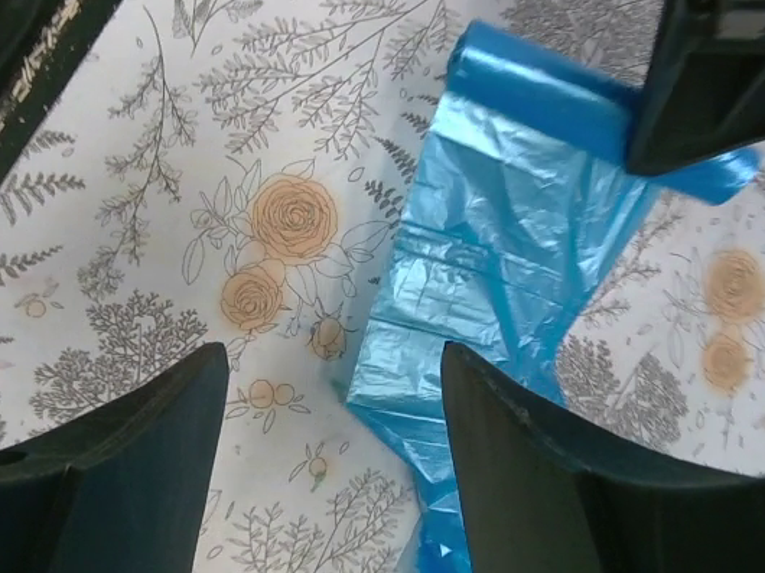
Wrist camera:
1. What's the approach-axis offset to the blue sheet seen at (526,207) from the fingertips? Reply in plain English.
Counting only the direction the gripper points, the blue sheet is ahead of the jaw tips by 85 mm.
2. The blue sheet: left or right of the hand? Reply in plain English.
Relative to the gripper, the blue sheet is on the right.
